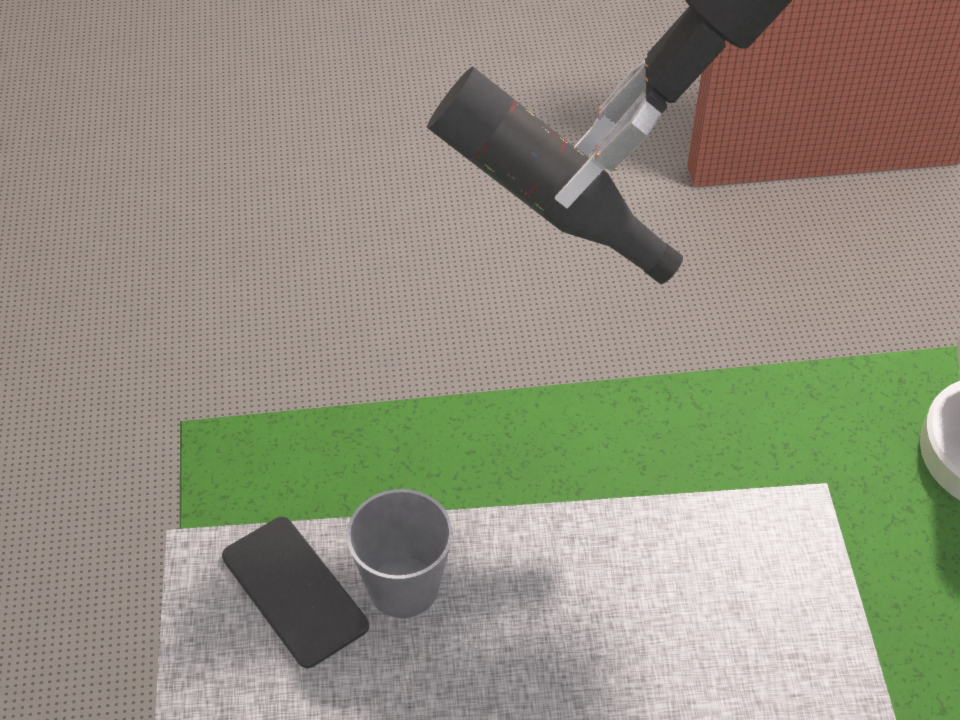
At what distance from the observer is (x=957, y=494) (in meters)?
1.304

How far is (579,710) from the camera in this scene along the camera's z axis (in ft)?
3.858

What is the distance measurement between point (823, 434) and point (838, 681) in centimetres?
25.7

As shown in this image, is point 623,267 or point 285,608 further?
point 623,267

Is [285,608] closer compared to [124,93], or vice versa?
[285,608]

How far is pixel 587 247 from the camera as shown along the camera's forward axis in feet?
8.201

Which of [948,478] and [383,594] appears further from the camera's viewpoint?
[948,478]

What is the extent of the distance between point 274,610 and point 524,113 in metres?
0.467

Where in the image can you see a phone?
(295,592)

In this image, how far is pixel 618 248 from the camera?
46.04 inches

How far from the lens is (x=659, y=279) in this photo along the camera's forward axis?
1.181m

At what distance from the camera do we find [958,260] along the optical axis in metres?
2.483

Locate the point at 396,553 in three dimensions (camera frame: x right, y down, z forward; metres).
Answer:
(-0.073, 0.169, 1.259)

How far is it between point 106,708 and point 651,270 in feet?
3.734

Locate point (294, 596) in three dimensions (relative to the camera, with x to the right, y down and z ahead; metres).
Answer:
(-0.159, 0.202, 1.234)

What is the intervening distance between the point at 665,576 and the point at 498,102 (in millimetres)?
439

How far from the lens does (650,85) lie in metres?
1.076

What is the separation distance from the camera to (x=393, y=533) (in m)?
1.242
